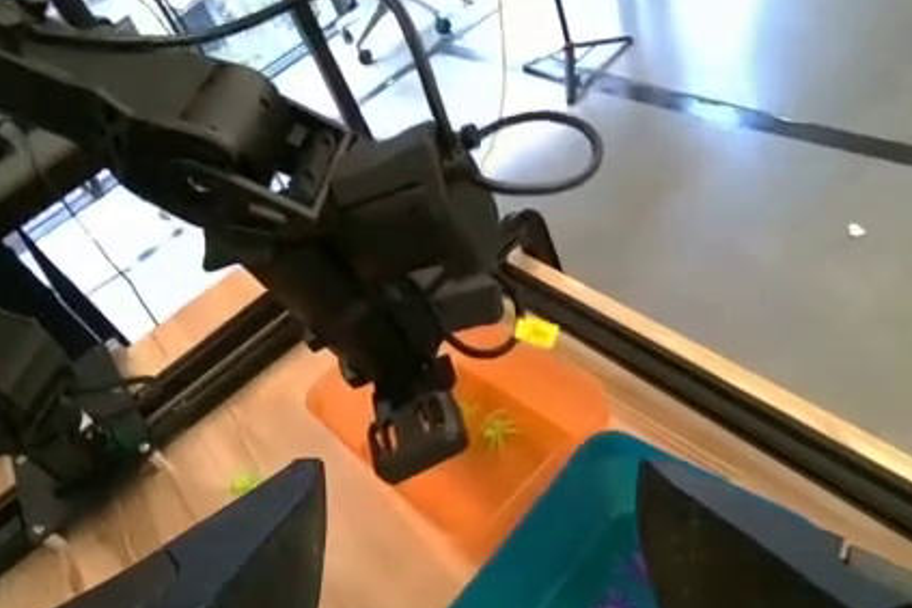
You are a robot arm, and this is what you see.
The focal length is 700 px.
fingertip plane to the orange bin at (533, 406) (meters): 0.359
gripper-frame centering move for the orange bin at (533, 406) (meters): 0.065 right / 0.146 down
